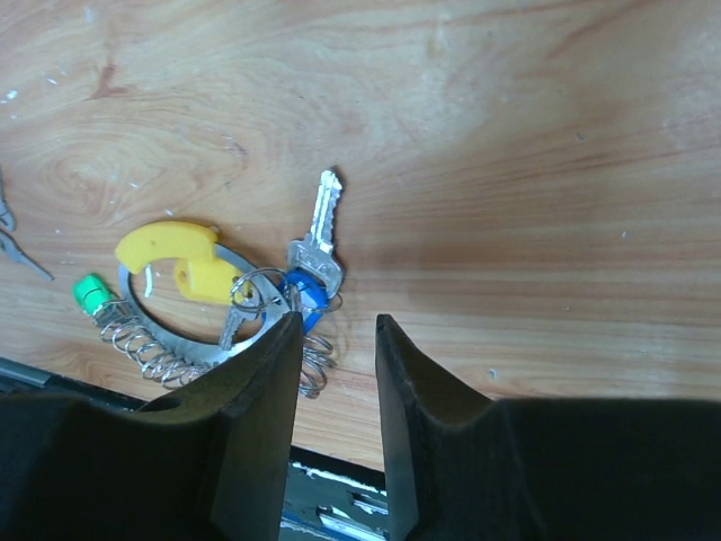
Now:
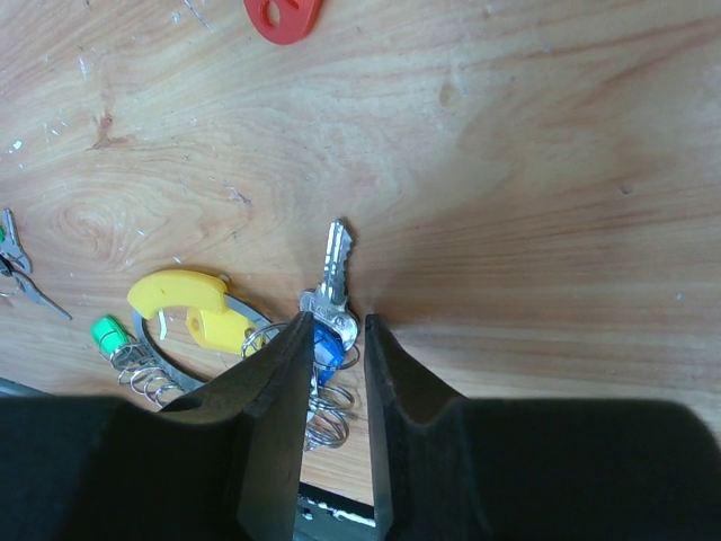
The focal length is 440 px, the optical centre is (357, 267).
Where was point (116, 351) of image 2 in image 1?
[99, 308]
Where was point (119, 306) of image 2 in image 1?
[106, 262]
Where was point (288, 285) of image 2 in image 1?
[277, 234]
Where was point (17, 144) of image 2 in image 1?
[12, 94]
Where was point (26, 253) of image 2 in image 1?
[10, 209]
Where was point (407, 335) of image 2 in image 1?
[386, 280]
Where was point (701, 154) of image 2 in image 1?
[643, 103]
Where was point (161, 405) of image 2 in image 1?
[143, 366]
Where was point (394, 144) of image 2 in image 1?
[383, 94]
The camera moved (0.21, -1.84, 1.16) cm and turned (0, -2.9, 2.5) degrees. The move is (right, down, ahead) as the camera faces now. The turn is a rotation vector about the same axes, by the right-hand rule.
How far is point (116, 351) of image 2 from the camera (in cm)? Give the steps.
Match in image 1: (99, 308)
Lens distortion: small
Corrected for the turn = (99, 308) rotated by (0, 2.9, -2.5) degrees = (130, 317)
Shift in y = 317 − 351 = -34 px
Pixels from centre = 317 − 267 = 50 px
Depth = (focal length × move down − pixels from centre × move ahead) ÷ shift = (440 × (-1.84) − 50 × 1.16) ÷ (-34) = (-809.6 − 58) ÷ (-34) = -867.6 ÷ (-34) = 25.5 cm
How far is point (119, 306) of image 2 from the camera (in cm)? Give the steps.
Match in image 1: (106, 262)
Lens distortion: small
Corrected for the turn = (106, 262) rotated by (0, 2.9, -2.5) degrees = (135, 272)
Shift in y = 272 − 306 = -34 px
Pixels from centre = 272 − 267 = 5 px
Depth = (focal length × move down − pixels from centre × move ahead) ÷ shift = (440 × (-1.84) − 5 × 1.16) ÷ (-34) = (-809.6 − 5.8) ÷ (-34) = -815.4 ÷ (-34) = 24.0 cm
